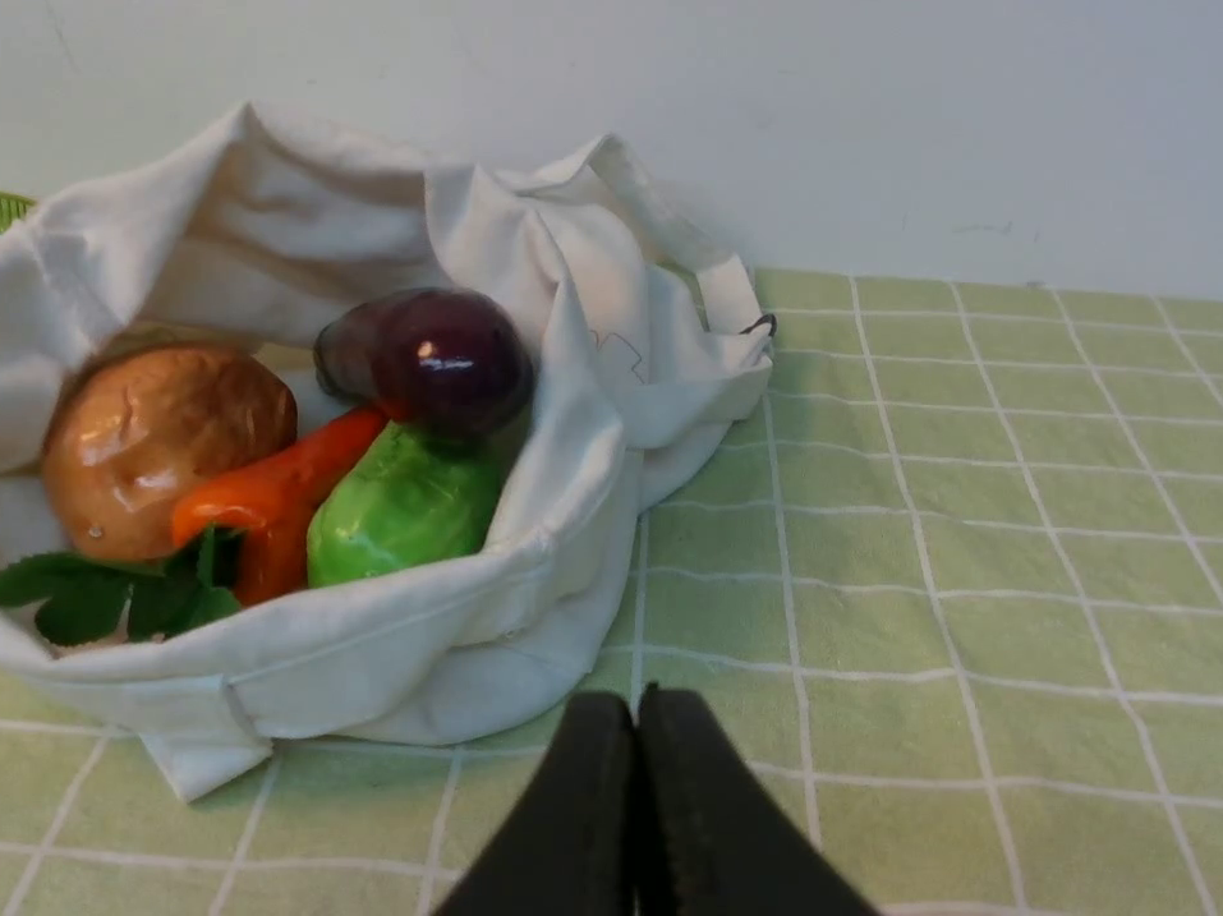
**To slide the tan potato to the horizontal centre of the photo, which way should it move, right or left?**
Right.

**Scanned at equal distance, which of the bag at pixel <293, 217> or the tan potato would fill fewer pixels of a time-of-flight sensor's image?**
The tan potato.

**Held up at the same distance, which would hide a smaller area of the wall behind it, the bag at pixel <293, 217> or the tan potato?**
The tan potato.

